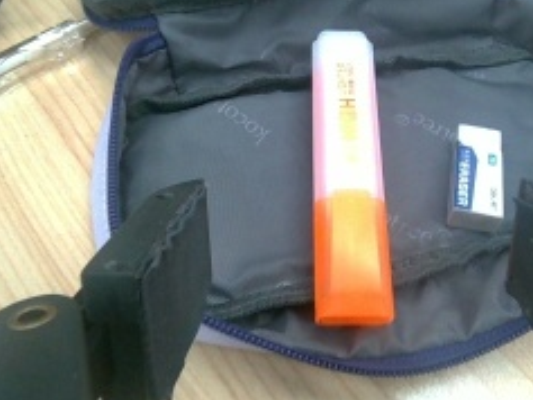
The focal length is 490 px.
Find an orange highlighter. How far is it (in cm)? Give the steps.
Position in the image: (349, 185)
Opposite edges: (313, 178), (381, 178)
Apparent size = 381 - 313 = 68 px
Actual size ≈ 2.3 cm
Distance from the camera = focal length * actual size / apparent size = 490 * 2.3 / 68 = 16.6 cm
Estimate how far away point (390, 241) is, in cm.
17.6
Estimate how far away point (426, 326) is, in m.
0.155
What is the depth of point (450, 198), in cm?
17.8
